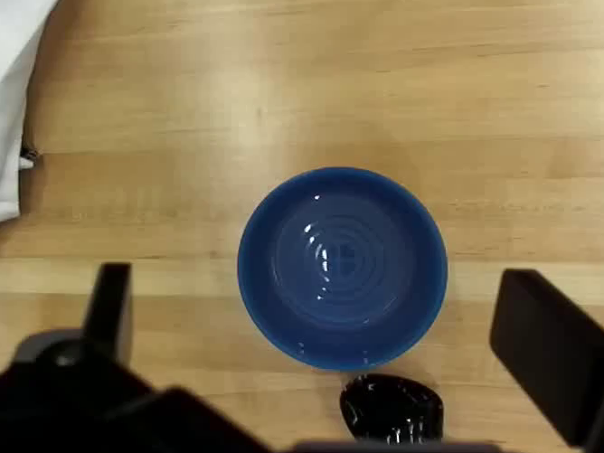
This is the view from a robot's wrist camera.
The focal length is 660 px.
How far off is the point at (28,335) from whoever took this picture (centimeters)? Reply in plain English. Answer: The point at (28,335) appears at a camera distance of 48.6 centimeters.
the camera and the point at (552,323) more than 27 centimeters apart? Answer: no
Is the point at (448,65) more distant from the camera than 19 centimeters? Answer: yes
Find the distance between the point at (531,424) and the camera. Answer in centimeters. Reply in plain English. Answer: From where the picture was taken, the point at (531,424) is about 45.9 centimeters away.
How far do you reckon the point at (155,185) is from the point at (414,3) (centimeters)? Reply in plain English. Answer: As the crow flies, the point at (155,185) to the point at (414,3) is 21.2 centimeters.
Depth estimate for the point at (155,185), please. Answer in centimeters. Reply in plain English. Answer: The camera sees the point at (155,185) at a depth of 46.8 centimeters.
Determine the distance from the point at (448,65) to the point at (369,321). Answer in centimeters. Reply in plain English. Answer: Measured in 3D, the distance from the point at (448,65) to the point at (369,321) is 17.2 centimeters.
From this vantage point, how far off is the point at (369,321) (centimeters)? Reply in plain English. Answer: The z-distance from the camera to the point at (369,321) is 44.0 centimeters.
